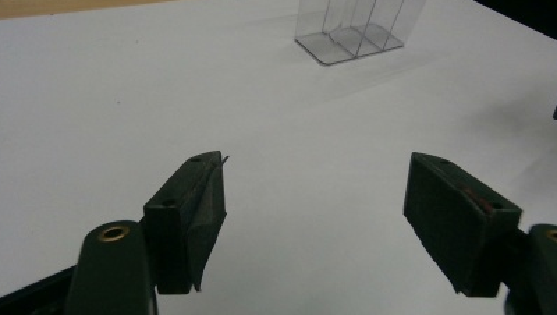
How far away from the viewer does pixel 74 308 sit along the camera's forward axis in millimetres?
49

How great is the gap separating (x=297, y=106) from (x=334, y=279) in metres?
0.147

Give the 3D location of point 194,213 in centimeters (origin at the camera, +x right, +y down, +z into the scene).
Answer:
(-2.1, 1.4, 7.5)

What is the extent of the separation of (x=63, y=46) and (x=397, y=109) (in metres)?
0.308

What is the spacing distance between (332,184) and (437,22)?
35.3 cm

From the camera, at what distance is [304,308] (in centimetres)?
15.4

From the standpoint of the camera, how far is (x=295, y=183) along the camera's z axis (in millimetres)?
207

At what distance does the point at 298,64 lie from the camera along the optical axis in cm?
30.5

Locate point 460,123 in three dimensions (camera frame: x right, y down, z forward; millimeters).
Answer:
(171, -32, 278)

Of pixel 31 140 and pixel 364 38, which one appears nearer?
pixel 31 140

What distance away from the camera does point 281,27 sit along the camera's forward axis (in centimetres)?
35.2

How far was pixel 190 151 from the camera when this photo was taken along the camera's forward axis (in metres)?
0.213

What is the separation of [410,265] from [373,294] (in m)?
0.032

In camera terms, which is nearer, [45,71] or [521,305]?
[521,305]

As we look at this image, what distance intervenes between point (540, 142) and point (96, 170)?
37.1 cm

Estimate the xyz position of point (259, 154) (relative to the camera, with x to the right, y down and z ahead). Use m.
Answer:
(-0.013, -0.002, 0.220)

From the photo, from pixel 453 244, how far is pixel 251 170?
149 mm

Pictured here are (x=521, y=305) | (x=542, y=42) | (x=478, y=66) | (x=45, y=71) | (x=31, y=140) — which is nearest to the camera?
(x=521, y=305)

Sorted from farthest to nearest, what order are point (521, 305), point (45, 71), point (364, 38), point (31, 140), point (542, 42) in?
point (542, 42), point (364, 38), point (45, 71), point (31, 140), point (521, 305)

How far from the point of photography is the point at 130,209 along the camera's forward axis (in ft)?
0.584

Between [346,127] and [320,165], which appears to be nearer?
[320,165]

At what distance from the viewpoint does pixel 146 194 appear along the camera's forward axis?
0.610ft

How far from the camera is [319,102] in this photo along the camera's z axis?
10.59 inches
